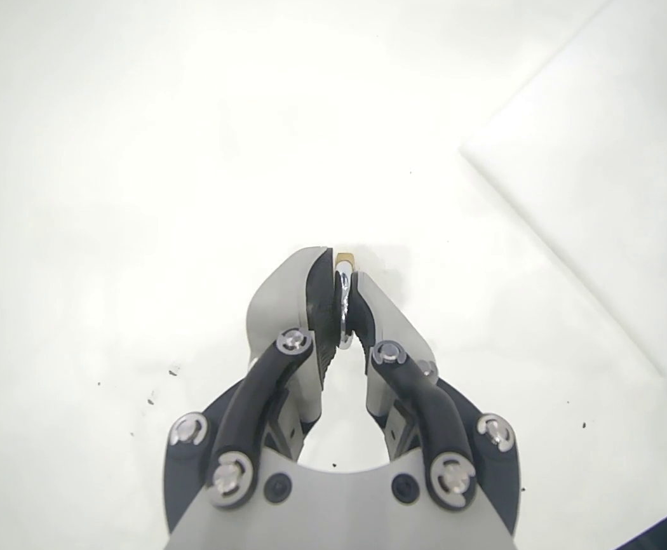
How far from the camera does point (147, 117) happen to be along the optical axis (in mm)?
169

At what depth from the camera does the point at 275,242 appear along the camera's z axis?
0.172 m

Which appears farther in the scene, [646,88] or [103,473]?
[103,473]

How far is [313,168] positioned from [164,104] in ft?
0.295

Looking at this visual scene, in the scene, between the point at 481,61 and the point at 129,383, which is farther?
the point at 129,383

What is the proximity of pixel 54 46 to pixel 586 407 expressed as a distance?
38.5cm

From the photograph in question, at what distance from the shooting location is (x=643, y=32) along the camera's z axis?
154mm

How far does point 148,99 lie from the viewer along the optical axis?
0.168 m

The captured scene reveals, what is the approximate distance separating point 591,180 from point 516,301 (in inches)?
3.22

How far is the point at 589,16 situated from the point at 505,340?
194 mm

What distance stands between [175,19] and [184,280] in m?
0.144

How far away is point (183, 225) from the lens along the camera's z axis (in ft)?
0.568

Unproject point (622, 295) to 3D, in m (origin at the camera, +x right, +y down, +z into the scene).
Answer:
(0.174, 0.012, 0.167)

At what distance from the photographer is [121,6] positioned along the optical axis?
0.164m

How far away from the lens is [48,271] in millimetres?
178

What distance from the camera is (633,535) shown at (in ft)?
0.596

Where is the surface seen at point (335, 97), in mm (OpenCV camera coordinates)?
(1, -96, 165)

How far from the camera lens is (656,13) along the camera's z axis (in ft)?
0.501

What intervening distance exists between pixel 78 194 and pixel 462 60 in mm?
228

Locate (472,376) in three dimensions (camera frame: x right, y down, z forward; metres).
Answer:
(0.082, 0.060, 0.174)
